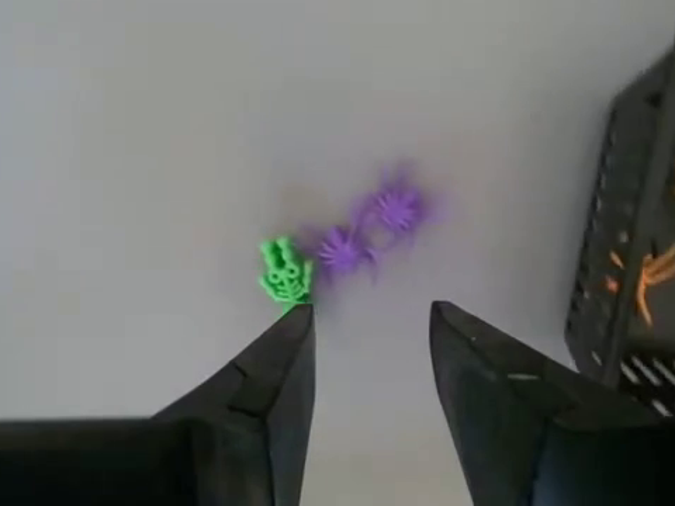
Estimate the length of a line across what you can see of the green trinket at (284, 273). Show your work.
True size ≈ 1.7 cm
Endpoints: (263, 273), (311, 275)
Apparent size = √((311 − 263)² + (275 − 273)²) = 48 px
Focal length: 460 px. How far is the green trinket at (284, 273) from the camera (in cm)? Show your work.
Distance = focal length × true size / apparent size = 460 × 1.7 / 48 = 16.3 cm
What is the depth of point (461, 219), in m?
0.16
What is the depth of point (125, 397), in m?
0.18
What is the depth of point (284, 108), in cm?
16.1
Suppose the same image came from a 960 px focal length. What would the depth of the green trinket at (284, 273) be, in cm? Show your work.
Distance = focal length × true size / apparent size = 960 × 1.7 / 48 = 34.0 cm
